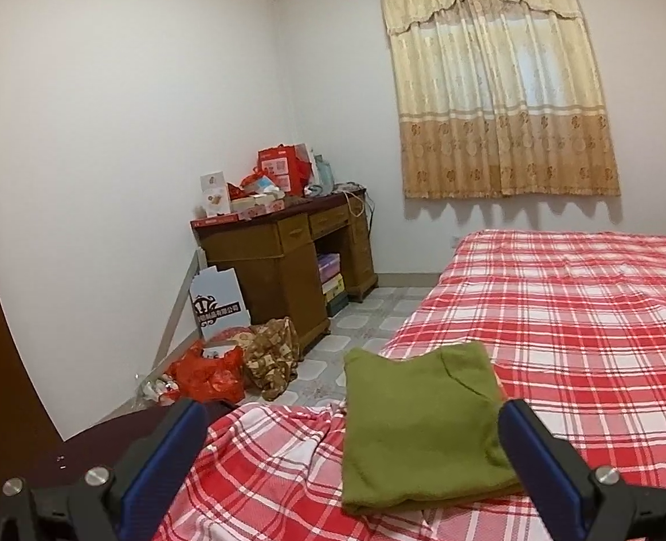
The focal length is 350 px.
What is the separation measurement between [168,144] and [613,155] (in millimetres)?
2659

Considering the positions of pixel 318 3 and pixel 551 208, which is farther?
pixel 318 3

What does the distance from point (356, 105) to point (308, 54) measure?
652 millimetres

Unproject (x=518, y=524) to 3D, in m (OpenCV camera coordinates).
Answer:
(0.178, 0.242, 0.237)

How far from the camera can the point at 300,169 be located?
2.364 metres

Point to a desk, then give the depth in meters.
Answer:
(274, 248), 1.702 meters

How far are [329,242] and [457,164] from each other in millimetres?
1012

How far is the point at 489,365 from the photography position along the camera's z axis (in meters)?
0.412

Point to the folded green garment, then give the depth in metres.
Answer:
(416,425), 0.349 metres

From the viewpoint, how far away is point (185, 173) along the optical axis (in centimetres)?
180.0

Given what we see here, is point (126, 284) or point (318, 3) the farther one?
point (318, 3)

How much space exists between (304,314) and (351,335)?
32.2 cm

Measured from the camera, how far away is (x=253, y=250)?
1.762 meters

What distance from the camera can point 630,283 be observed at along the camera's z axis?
2.222 feet

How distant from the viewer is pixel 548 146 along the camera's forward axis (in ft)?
6.043

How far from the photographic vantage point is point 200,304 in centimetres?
183.6

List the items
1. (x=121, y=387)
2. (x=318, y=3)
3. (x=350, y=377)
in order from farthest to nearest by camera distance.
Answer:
(x=318, y=3), (x=121, y=387), (x=350, y=377)

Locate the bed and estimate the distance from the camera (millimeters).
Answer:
(616,322), 533 millimeters

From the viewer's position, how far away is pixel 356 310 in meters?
2.336

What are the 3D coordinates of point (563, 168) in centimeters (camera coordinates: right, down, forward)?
(145.6, -69.1, 183.1)
